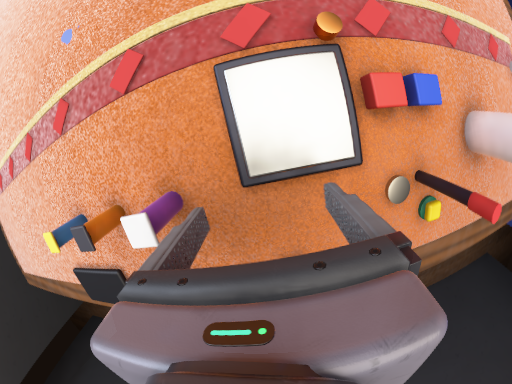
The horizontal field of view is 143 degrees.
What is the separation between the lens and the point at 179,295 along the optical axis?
2.45 inches

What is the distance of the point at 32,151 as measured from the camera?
0.755 ft

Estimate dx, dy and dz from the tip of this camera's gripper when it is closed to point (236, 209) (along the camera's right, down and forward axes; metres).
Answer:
(-0.031, 0.006, 0.055)

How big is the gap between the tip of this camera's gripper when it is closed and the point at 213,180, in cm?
7.7

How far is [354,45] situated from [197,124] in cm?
20.2

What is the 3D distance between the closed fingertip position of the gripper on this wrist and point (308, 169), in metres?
0.066

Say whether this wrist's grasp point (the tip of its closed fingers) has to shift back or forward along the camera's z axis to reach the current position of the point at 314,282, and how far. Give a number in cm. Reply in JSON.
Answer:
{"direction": "back", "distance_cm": 12.8}

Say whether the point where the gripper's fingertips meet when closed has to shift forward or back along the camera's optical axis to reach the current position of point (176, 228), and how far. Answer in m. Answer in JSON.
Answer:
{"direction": "back", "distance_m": 0.037}

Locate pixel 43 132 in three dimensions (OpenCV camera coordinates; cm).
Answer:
(-38.6, -10.8, 21.8)

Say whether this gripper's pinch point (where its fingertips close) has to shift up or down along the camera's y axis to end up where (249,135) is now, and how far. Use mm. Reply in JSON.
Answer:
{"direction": "up", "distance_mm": 70}

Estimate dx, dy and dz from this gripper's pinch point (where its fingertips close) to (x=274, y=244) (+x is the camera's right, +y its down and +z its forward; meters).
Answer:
(0.015, 0.052, 0.067)

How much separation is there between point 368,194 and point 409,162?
0.072m

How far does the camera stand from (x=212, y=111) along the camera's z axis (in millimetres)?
207

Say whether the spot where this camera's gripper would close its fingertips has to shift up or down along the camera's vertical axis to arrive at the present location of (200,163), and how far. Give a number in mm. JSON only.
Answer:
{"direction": "up", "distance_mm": 46}

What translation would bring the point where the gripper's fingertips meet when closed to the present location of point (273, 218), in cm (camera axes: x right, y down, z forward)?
(1.3, 1.7, 5.6)

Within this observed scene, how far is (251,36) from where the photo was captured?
0.174 m

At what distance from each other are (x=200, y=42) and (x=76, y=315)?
339.9 centimetres

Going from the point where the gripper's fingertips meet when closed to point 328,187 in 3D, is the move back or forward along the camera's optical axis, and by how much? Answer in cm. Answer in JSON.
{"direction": "back", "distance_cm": 2.2}

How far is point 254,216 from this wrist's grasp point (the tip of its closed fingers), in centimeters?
5.9

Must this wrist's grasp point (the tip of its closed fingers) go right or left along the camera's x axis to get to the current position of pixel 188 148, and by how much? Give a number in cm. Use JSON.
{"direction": "left", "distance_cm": 8.4}
